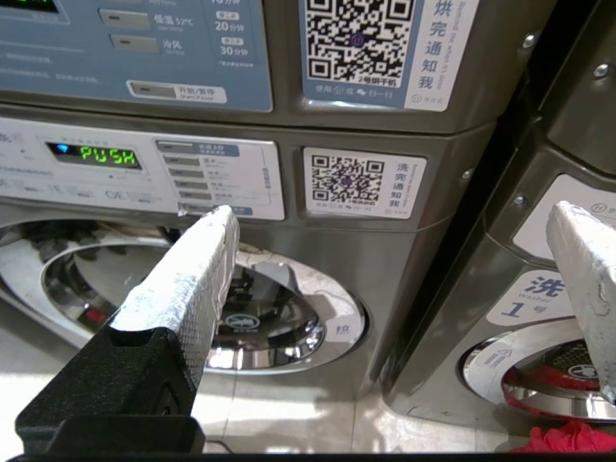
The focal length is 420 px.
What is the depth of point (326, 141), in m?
0.32
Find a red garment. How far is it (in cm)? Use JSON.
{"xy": [576, 438], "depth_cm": 81.8}
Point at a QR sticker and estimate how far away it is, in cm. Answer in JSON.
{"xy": [359, 29], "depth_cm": 24.4}
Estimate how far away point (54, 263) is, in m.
0.55
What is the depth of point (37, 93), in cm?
28.5
